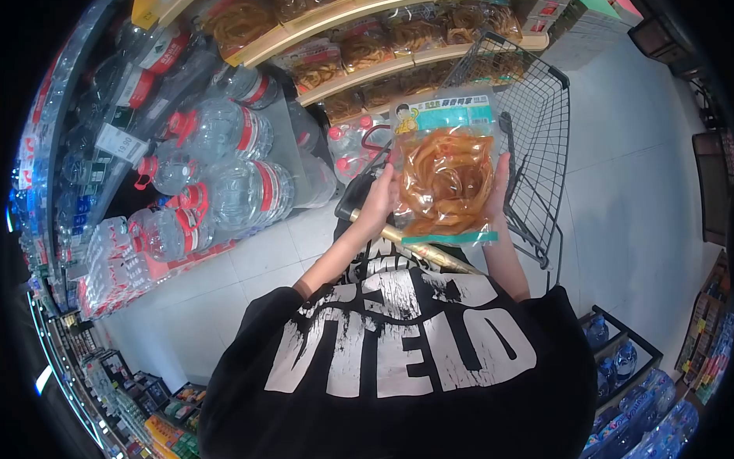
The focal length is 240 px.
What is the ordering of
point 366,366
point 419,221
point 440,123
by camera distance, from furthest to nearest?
point 419,221 → point 440,123 → point 366,366

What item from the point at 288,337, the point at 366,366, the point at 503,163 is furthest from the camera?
the point at 503,163

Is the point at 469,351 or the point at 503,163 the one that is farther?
the point at 503,163

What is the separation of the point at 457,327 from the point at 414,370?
7.6cm

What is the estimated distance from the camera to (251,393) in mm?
156

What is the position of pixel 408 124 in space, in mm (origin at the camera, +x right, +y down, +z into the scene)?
(66, -173, 366)

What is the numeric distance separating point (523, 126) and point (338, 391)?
1081 mm

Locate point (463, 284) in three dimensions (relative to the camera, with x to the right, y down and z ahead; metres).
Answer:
(0.139, 0.079, 0.324)

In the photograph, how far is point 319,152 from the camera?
1327mm

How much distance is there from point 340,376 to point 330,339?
0.041 metres

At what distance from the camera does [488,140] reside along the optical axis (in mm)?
312

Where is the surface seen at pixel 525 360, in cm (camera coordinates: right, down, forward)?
(15.7, 13.0, 17.5)

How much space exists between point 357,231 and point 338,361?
0.687 feet

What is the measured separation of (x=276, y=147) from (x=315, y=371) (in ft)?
2.951

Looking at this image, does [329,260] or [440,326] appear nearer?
[440,326]

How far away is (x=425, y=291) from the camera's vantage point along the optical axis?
31.0 centimetres

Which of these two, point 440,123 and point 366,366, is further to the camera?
point 440,123

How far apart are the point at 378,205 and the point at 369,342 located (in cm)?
20.7

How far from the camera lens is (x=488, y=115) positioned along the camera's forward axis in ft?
0.977

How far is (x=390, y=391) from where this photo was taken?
17.7 cm

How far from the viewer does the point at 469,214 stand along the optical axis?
352 mm

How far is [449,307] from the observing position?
0.272 metres

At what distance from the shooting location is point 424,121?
0.352m
